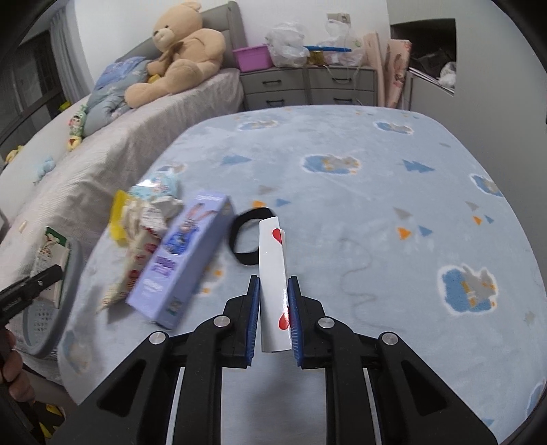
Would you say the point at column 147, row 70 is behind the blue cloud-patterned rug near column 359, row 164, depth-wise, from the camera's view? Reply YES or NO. YES
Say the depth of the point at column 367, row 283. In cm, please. 16.7
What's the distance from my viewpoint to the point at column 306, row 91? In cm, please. 119.5
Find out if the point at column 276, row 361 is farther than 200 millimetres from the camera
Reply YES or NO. NO
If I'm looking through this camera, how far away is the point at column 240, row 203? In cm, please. 26.0
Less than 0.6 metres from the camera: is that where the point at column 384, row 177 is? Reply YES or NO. YES
